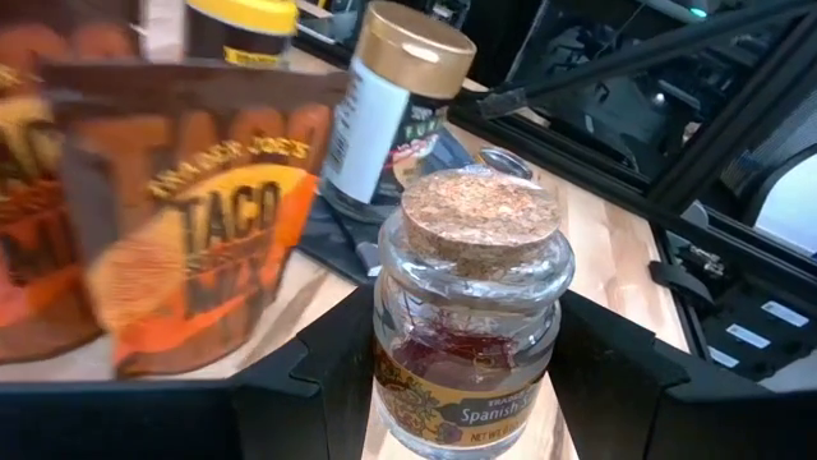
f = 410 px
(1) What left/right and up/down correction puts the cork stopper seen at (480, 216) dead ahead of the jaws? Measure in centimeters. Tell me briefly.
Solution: 0.4 cm right and 3.1 cm up.
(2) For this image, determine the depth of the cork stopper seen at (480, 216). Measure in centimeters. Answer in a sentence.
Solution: I'd say 8.3 cm.
